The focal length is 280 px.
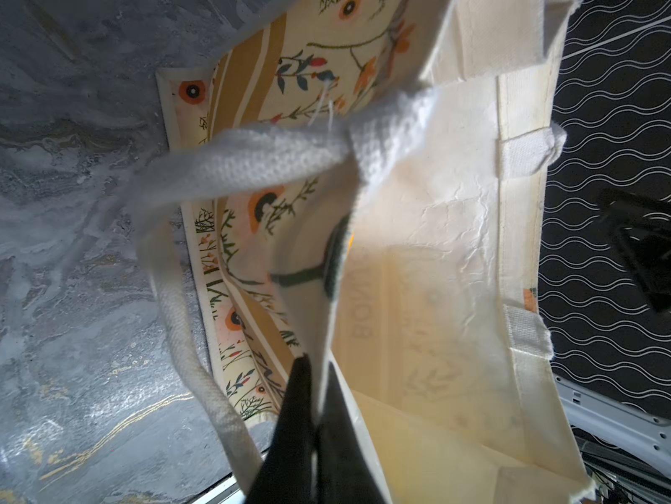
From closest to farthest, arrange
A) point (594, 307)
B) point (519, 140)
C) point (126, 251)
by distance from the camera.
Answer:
point (519, 140)
point (126, 251)
point (594, 307)

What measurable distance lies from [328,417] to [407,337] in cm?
25.0

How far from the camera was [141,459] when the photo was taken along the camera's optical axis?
0.250 meters

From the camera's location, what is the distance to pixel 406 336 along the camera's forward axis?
0.302m

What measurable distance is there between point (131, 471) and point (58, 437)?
0.214 feet

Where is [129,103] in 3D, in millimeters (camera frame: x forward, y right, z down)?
(258, -201, -135)

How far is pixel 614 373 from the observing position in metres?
0.651

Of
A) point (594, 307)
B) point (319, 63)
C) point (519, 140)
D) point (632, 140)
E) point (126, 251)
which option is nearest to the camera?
point (319, 63)

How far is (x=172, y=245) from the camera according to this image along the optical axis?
270 millimetres

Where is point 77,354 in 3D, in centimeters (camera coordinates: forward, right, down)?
(22.6, -21.4, 7.9)

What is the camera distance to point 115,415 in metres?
0.240

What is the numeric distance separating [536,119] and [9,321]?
42.0cm

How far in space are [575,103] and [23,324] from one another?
3.199 feet

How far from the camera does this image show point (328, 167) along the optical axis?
6.1cm

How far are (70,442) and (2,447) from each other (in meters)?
0.039

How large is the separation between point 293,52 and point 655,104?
2.594 ft

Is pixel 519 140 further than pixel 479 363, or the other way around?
pixel 479 363

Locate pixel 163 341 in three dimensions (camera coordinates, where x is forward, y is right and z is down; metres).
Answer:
(0.265, -0.166, 0.079)

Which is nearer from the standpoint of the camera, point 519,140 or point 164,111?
point 519,140

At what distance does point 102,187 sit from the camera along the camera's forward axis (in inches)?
9.52

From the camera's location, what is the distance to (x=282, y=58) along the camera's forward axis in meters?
0.137

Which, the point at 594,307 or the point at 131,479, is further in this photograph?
the point at 594,307

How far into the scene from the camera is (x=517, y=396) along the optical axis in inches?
9.71
